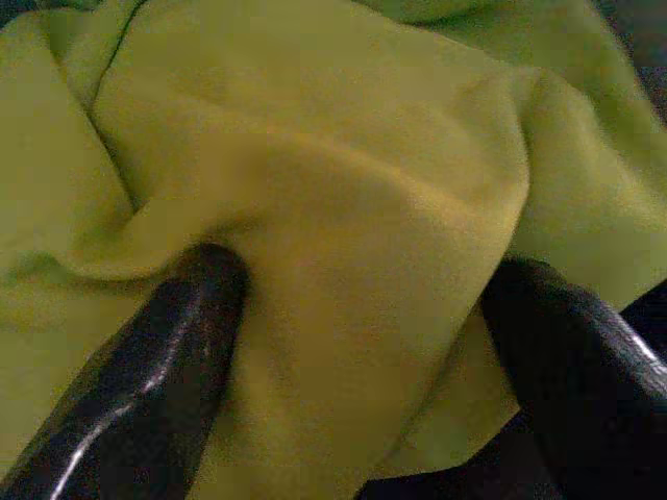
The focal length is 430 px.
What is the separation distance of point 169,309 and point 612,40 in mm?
128

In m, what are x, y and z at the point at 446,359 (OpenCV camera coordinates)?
(0.024, 0.024, 0.090)

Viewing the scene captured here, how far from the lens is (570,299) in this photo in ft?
0.24

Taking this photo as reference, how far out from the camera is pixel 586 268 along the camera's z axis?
92 millimetres

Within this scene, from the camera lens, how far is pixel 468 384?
9.0cm

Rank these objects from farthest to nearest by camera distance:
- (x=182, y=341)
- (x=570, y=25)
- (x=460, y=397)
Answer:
(x=570, y=25) → (x=460, y=397) → (x=182, y=341)

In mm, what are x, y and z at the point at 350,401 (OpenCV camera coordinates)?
(3, 30, 82)

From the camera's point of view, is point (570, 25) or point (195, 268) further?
point (570, 25)

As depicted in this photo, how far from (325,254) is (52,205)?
6.7cm

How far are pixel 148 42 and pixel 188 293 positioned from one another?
0.271 feet

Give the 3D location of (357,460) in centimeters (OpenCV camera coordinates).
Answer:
(0.5, 4.2, 8.3)

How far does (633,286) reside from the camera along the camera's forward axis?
9.0 centimetres

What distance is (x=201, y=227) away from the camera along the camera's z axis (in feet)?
0.30

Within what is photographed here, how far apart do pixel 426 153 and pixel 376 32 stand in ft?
0.15

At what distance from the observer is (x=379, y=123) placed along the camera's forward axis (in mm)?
94

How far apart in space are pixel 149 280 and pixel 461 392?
0.07 meters

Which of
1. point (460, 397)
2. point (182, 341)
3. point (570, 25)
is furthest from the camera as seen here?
point (570, 25)

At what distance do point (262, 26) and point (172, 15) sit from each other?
0.03 meters

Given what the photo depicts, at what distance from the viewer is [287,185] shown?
0.09m

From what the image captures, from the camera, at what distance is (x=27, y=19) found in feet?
0.43

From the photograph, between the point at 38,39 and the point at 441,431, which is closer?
the point at 441,431

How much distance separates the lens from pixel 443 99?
3.94 inches
